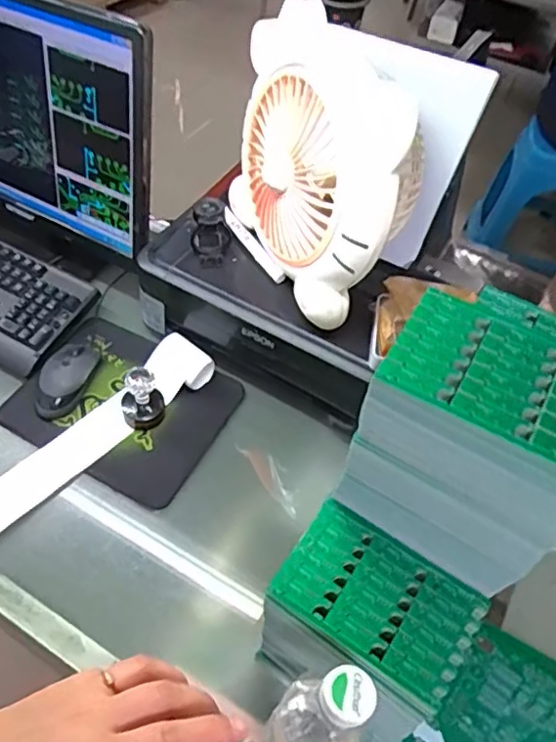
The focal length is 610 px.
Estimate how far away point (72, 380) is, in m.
0.75
